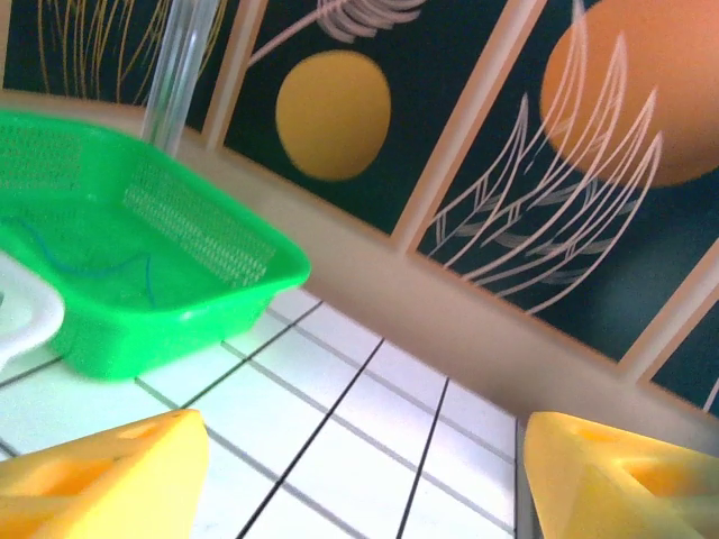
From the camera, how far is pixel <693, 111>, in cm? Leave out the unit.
49.6
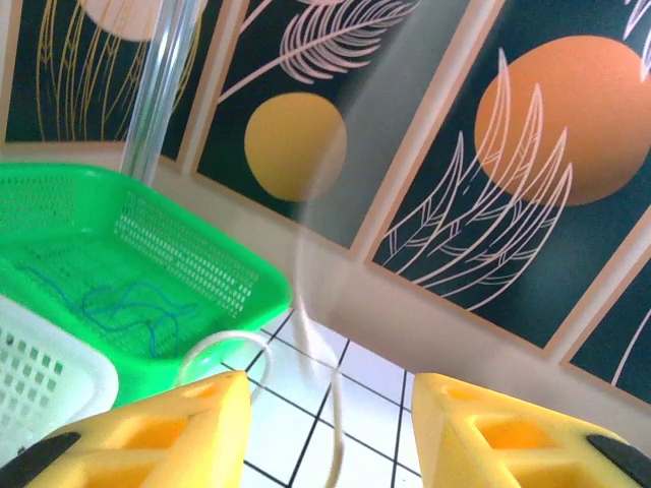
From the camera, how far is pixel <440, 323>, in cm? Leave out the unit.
67.4
